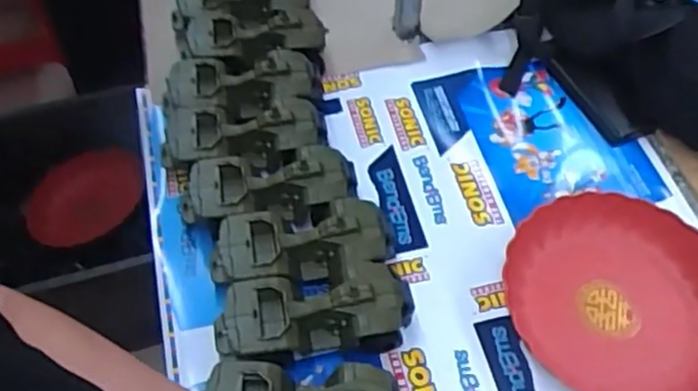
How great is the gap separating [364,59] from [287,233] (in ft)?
1.22

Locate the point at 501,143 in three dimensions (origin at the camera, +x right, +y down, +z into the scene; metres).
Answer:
(0.194, -0.066, 0.886)

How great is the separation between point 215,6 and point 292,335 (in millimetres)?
475

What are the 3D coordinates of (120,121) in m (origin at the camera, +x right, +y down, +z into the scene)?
(-0.462, -0.150, 1.412)

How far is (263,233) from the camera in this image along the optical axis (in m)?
0.74

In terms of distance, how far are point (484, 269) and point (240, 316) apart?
0.28 meters

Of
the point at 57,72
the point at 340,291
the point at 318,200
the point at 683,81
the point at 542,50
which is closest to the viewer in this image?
the point at 340,291

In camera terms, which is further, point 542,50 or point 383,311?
point 542,50

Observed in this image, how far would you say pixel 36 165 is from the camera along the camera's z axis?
141.6cm

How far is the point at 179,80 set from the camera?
0.84 m

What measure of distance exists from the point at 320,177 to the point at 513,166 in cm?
25.9

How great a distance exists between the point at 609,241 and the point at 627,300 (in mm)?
67

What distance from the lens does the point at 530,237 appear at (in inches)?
30.87

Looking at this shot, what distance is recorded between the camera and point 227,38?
2.906ft

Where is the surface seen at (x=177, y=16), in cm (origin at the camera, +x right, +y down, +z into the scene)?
(-22.9, -23.9, 93.1)

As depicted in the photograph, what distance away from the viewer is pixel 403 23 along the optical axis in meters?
0.97

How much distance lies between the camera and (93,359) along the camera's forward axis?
17.30 inches

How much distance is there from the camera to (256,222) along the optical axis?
2.425 feet

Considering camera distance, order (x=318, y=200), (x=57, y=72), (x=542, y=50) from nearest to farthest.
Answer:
(x=318, y=200) → (x=542, y=50) → (x=57, y=72)

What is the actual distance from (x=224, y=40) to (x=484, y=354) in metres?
0.50

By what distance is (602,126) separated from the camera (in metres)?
0.91

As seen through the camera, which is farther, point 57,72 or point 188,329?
point 57,72

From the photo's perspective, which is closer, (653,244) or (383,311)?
(383,311)
